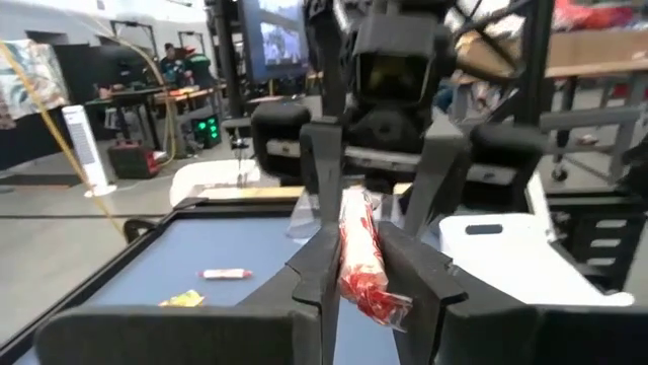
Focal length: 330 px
Judging by eye, the pink-red stick at [359, 252] is 0.09 m from the camera.
Between the point at [313, 274] and the point at [259, 265], the one that lies farther from the camera is the point at [259, 265].
The scene depth at the point at [610, 34] is 2.06 m.
The point at [602, 142] is at a depth of 2.52 m.
From the lens, the point at [168, 69] is about 4.61 m away.
Seen from the camera, the point at [84, 203] lies at a depth of 3.34 m.
From the viewpoint of this photo, the point at [419, 118] is 0.22 m away.
